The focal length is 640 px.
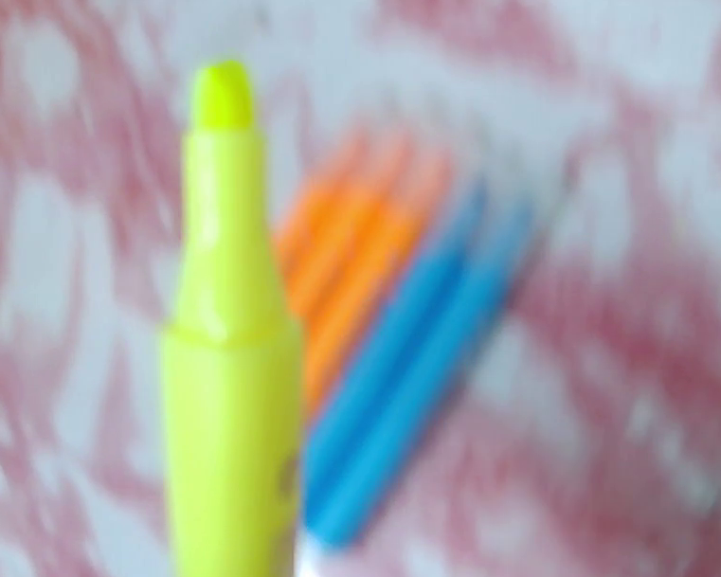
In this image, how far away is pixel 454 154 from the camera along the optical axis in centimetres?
20.4

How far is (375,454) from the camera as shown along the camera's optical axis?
0.571 ft

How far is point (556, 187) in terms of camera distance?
0.620 feet

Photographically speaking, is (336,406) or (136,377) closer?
(336,406)

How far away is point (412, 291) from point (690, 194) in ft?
0.31

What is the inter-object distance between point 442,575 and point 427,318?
0.247 feet

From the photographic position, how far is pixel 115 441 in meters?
0.22

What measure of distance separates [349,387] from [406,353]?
19mm

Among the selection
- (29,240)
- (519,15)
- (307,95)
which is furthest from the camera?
(29,240)

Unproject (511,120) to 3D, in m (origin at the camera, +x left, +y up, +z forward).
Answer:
(-0.051, 0.055, 0.200)

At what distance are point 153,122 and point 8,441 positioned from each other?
157mm

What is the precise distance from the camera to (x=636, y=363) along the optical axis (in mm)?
168

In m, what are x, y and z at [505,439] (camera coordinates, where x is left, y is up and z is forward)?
(-0.043, -0.042, 0.176)

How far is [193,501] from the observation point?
0.07 meters

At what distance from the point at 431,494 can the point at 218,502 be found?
12.7 cm

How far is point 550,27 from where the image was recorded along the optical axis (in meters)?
0.20

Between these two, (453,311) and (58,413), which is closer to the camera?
(453,311)

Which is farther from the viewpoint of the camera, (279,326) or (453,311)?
(453,311)

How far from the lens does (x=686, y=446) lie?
0.511ft

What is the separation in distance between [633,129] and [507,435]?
0.10 metres

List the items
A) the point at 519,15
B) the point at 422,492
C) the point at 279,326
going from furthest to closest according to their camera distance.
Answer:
the point at 519,15
the point at 422,492
the point at 279,326

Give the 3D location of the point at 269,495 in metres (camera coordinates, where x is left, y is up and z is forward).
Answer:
(0.009, -0.022, 0.065)

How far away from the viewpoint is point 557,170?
190mm
